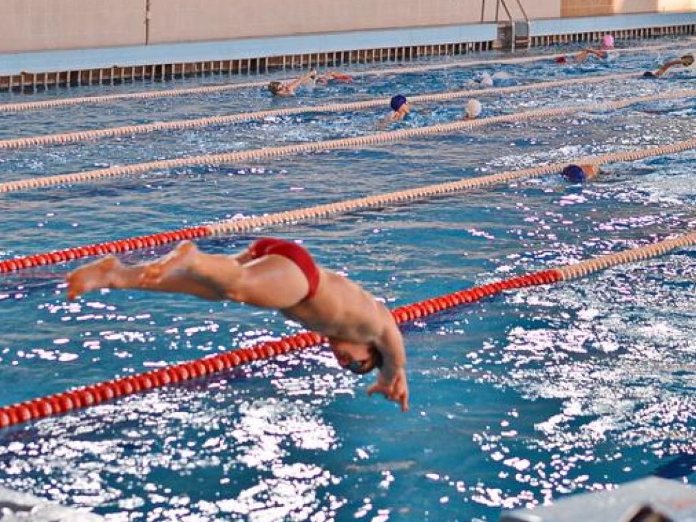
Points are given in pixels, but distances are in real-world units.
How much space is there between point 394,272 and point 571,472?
2.57 m

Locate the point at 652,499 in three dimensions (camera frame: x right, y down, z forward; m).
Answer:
(0.44, 0.35, 2.25)

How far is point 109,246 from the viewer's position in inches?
288

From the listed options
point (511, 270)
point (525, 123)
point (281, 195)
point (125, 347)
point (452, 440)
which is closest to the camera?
point (452, 440)

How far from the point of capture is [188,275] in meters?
2.71

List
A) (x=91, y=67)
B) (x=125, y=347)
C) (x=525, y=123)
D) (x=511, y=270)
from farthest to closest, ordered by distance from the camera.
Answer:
(x=91, y=67) > (x=525, y=123) > (x=511, y=270) > (x=125, y=347)

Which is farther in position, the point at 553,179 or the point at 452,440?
the point at 553,179

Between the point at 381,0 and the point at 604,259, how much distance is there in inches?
495

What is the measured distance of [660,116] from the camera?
12.5 metres

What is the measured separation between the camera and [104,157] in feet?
33.5

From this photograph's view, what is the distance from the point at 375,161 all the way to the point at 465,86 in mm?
4749

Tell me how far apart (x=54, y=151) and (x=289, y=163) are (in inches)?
65.2

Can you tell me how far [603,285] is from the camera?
6.84 m

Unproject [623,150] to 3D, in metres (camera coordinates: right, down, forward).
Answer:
(1.91, -0.77, 10.67)

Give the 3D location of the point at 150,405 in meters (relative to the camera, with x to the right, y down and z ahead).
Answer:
(-0.67, 0.49, 5.12)

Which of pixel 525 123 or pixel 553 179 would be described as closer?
pixel 553 179

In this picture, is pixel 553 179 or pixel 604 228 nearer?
pixel 604 228

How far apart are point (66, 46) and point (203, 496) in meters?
12.3

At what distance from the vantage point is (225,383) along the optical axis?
536cm

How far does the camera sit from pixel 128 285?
263 cm

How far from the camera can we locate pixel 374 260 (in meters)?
7.30

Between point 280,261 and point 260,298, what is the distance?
0.09 meters

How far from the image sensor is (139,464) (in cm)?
459
